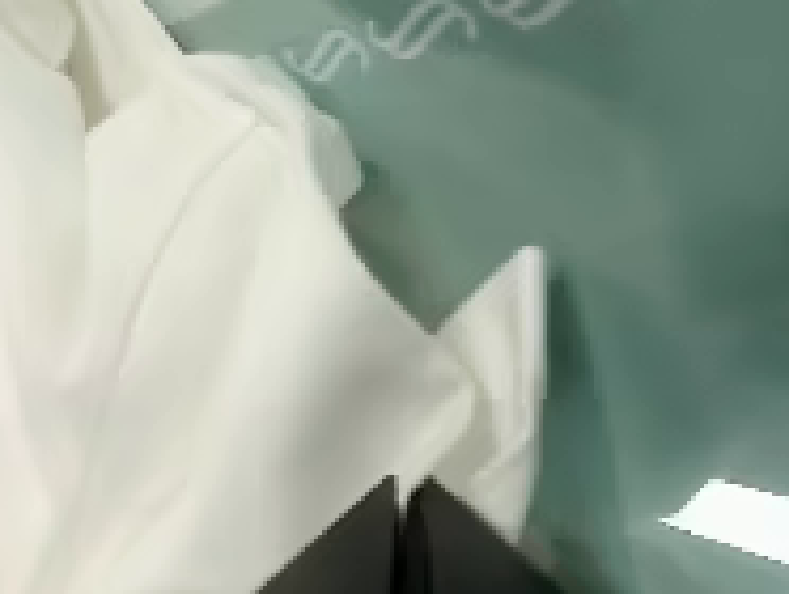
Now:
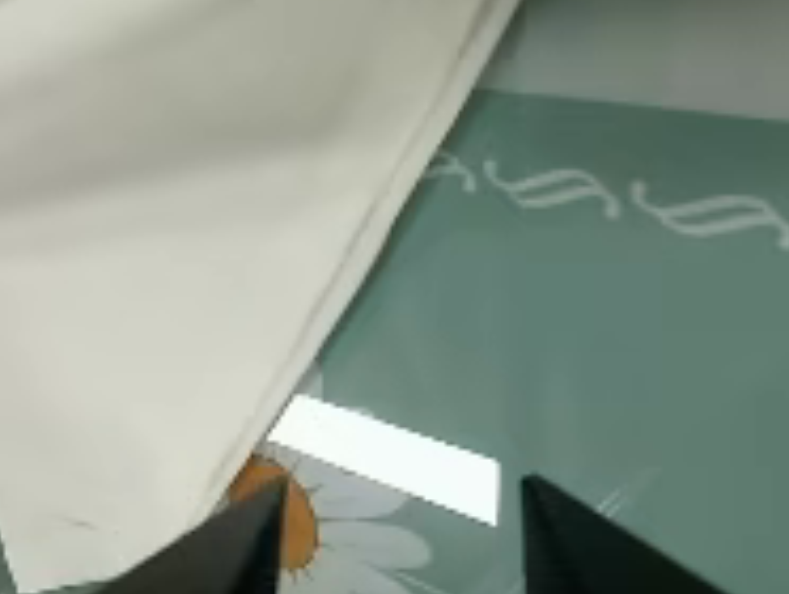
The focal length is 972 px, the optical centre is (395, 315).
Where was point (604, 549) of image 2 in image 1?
on the gripper
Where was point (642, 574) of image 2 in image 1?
on the gripper
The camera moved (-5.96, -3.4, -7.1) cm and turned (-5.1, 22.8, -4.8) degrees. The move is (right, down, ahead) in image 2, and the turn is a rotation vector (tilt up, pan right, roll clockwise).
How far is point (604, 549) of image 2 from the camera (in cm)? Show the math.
Match in image 1: it moves with the camera, so can't triangulate
Depth by eye ≈ 15.8 cm
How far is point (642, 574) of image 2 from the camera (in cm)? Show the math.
Match in image 1: it moves with the camera, so can't triangulate
Depth by eye ≈ 14.6 cm
